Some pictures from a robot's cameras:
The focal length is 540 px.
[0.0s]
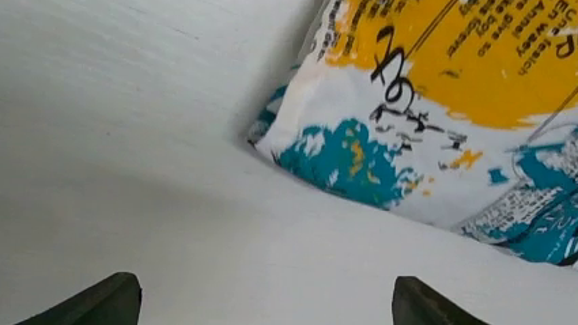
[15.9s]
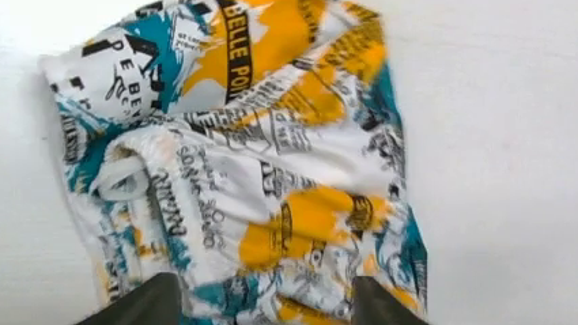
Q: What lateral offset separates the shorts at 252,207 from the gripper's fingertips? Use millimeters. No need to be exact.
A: 18 millimeters left
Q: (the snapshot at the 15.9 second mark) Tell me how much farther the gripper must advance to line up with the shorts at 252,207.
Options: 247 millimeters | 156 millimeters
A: 156 millimeters
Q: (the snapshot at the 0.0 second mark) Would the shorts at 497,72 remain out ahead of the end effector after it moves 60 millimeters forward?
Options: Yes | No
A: Yes
